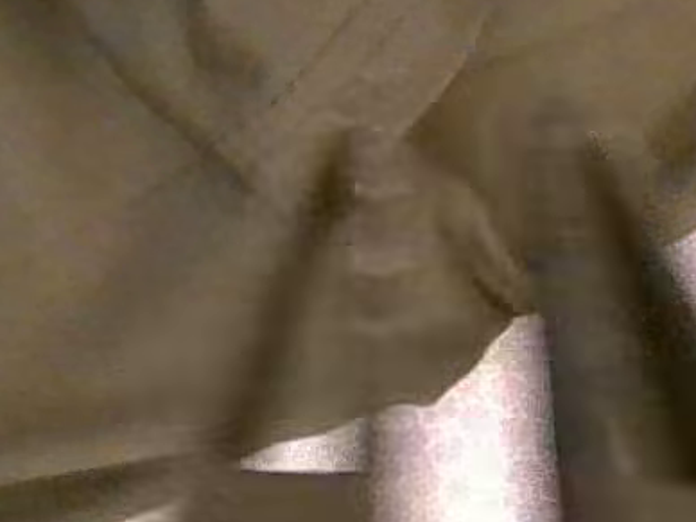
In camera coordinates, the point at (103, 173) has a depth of 18.3cm.
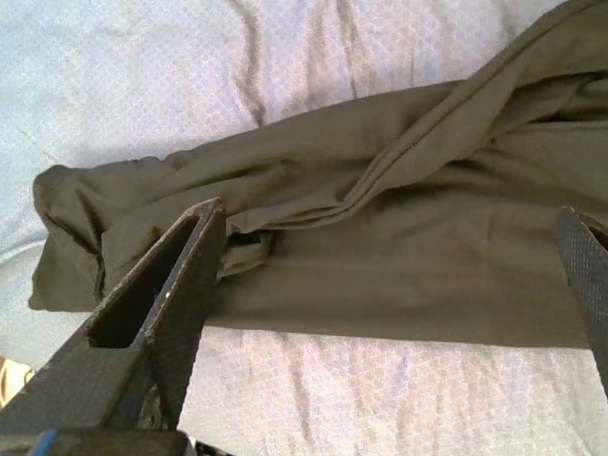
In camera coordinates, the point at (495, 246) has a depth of 25.2cm.
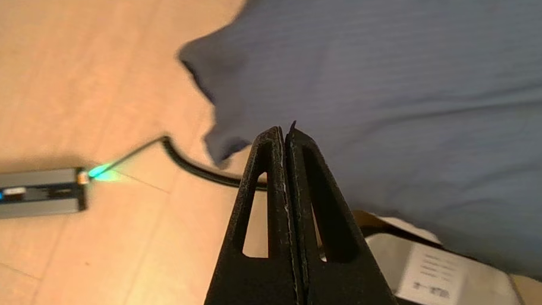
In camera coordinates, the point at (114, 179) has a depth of 97.6cm.
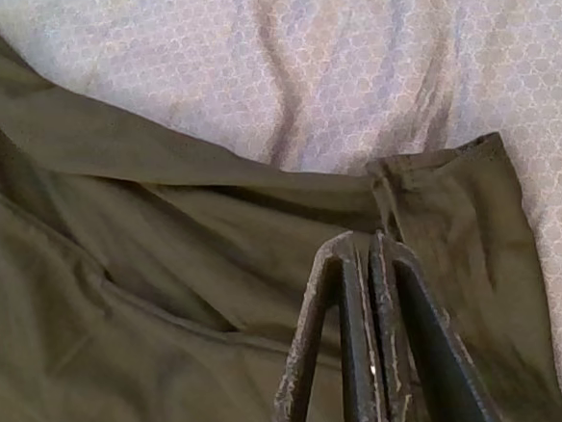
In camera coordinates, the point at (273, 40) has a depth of 33.2cm.
